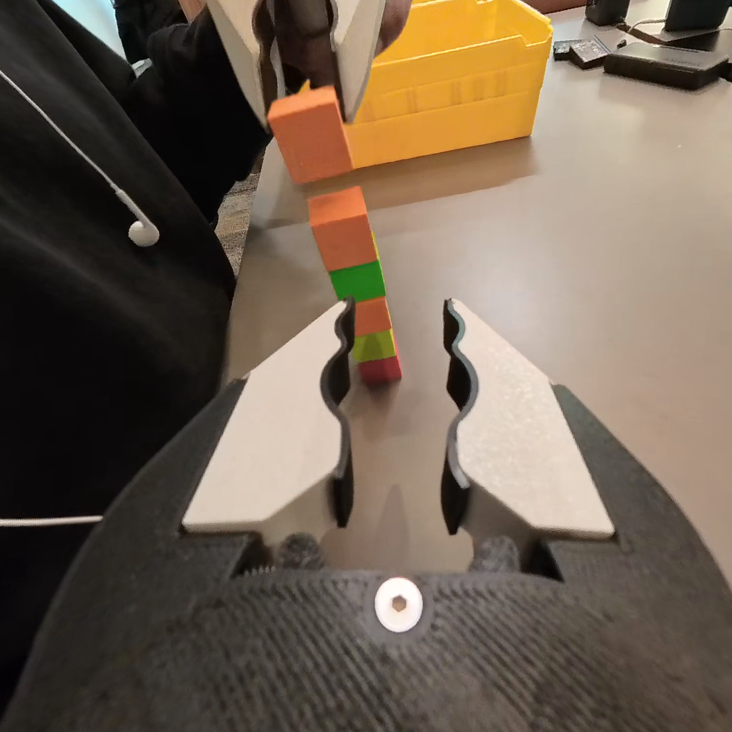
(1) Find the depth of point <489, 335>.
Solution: 0.107 metres.
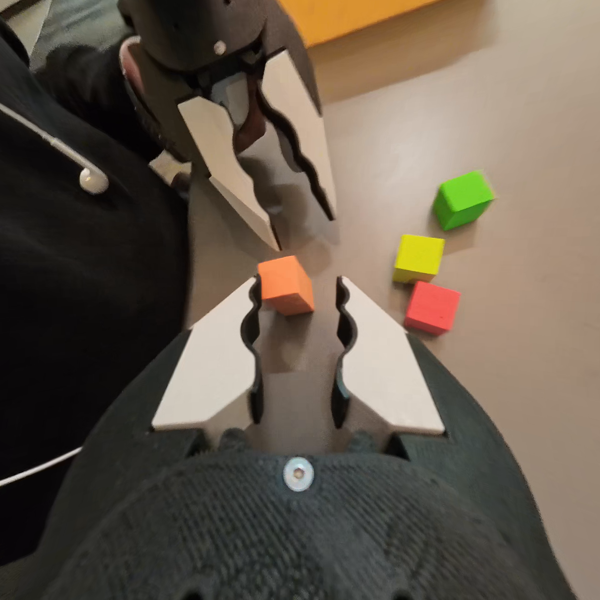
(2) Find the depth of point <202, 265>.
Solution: 0.242 metres.
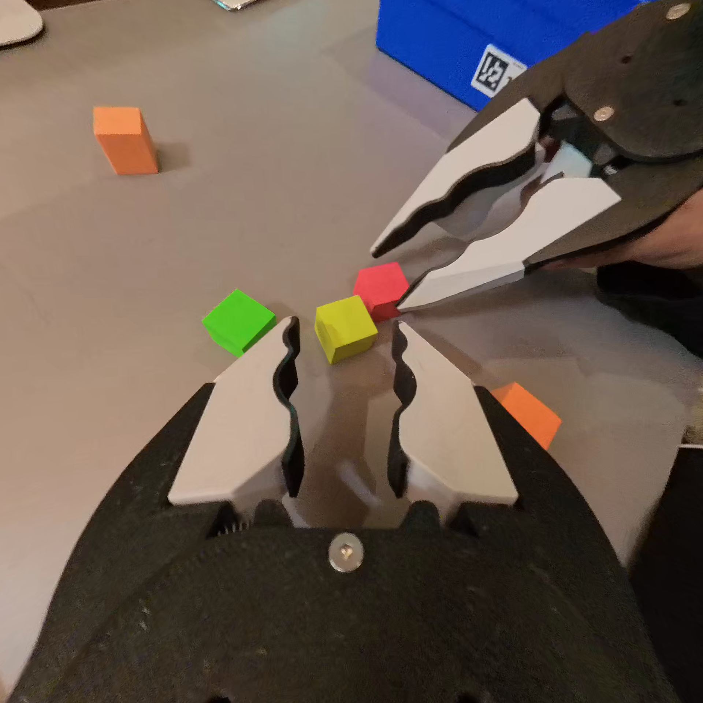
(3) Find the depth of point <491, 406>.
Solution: 0.085 metres.
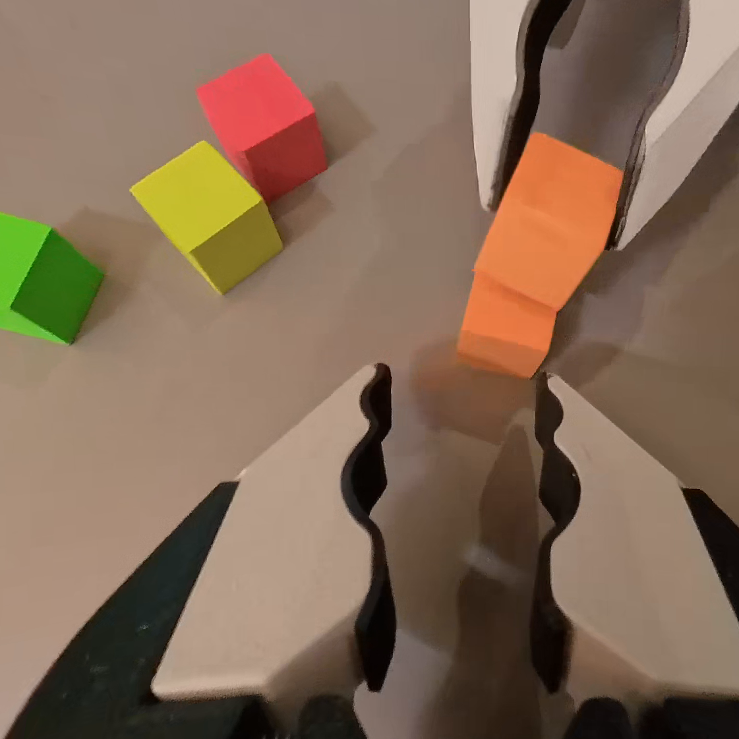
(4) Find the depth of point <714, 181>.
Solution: 0.186 metres.
